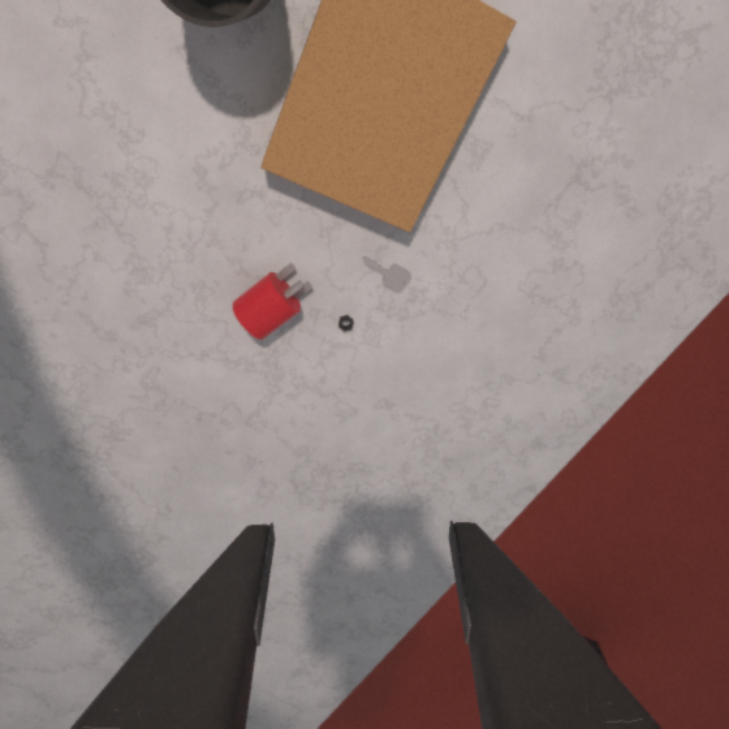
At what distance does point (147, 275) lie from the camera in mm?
534

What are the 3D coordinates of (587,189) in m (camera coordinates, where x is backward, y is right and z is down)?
(-0.522, 0.189, -0.148)

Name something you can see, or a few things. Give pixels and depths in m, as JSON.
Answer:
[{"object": "box", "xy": [384, 99], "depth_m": 0.441}, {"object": "plug", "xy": [270, 303], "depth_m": 0.512}, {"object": "key", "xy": [391, 275], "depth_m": 0.546}, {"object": "nut", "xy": [345, 327], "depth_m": 0.569}]

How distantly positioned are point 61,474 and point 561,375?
0.520m

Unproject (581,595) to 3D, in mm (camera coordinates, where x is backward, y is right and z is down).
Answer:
(-2060, 723, 770)

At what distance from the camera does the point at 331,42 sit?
0.420 metres

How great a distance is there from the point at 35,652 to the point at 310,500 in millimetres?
426

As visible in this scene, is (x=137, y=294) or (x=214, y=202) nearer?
(x=214, y=202)

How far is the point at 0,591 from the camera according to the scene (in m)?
0.719

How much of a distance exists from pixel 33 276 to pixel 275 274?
0.675 feet

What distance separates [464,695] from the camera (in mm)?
2313

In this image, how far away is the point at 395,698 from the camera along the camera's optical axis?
2.290 meters

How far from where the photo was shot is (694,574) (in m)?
2.046

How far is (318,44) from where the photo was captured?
1.378 feet

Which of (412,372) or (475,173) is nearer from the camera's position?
(475,173)

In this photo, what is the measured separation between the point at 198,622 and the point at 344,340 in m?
0.462

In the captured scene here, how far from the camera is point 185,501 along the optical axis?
66.9cm
